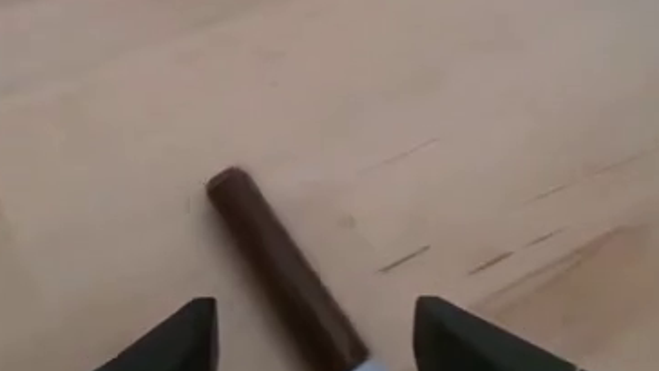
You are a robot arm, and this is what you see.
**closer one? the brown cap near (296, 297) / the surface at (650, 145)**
the brown cap near (296, 297)

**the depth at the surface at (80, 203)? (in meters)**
0.121 m

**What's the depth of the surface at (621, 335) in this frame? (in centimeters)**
15.3 cm

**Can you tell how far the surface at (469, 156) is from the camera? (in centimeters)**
16.0 cm

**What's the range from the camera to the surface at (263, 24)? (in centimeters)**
15.5 cm

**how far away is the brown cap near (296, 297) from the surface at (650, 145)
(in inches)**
4.9 in

